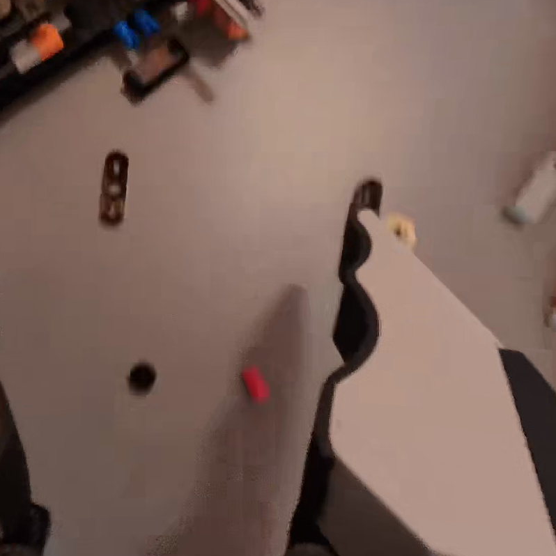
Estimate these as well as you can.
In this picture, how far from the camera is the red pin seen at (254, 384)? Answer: around 169 millimetres
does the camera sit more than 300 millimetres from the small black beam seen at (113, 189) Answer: no
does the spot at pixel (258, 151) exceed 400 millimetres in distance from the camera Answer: no
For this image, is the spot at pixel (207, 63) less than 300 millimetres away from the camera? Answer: yes
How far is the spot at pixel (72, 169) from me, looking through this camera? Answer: around 171 millimetres
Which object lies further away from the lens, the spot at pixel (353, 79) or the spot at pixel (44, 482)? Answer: the spot at pixel (353, 79)
